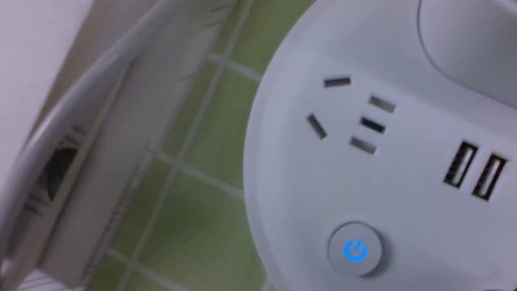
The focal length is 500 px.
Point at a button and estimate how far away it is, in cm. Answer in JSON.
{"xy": [354, 241], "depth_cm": 14.8}
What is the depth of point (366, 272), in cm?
14.7
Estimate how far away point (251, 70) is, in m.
0.177
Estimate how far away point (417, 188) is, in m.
0.147
